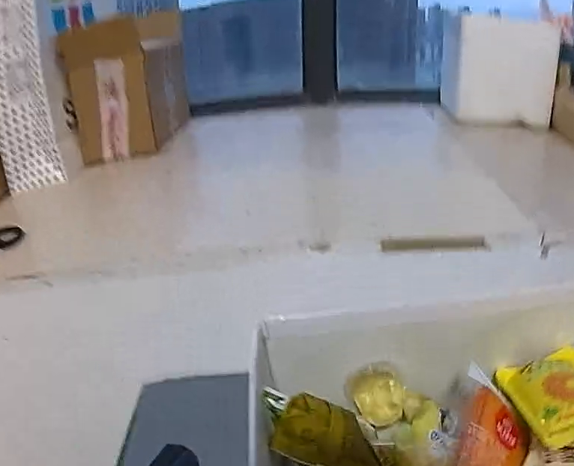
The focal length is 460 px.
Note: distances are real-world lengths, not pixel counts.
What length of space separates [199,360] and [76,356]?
131 mm

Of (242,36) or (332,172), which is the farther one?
(242,36)

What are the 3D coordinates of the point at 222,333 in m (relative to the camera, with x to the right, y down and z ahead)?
(-0.057, 0.084, 0.392)

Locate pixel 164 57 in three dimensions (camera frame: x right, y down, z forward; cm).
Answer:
(-20.1, -27.7, 67.3)

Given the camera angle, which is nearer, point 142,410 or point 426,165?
point 142,410

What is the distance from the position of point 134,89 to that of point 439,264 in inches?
19.14

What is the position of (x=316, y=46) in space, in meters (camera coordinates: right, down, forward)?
(0.039, -0.346, 0.806)

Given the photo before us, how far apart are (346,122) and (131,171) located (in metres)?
0.328

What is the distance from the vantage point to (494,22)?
58.7 cm

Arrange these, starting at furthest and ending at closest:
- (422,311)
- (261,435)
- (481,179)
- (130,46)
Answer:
(130,46)
(481,179)
(422,311)
(261,435)

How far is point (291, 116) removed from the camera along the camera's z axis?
2.506ft

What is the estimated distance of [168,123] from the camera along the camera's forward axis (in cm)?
69.9

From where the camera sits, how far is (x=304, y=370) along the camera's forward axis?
309mm

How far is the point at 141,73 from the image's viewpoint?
59.9 centimetres

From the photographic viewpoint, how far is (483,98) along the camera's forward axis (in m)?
0.644

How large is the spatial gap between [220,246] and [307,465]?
194 millimetres

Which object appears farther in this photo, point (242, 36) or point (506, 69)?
point (242, 36)

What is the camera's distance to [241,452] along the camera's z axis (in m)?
0.332

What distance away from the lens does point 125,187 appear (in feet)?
1.778

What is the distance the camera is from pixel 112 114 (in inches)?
24.64

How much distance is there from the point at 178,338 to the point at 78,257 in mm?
121

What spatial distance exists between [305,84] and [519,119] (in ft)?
1.280

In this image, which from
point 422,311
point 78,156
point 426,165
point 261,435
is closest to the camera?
point 261,435
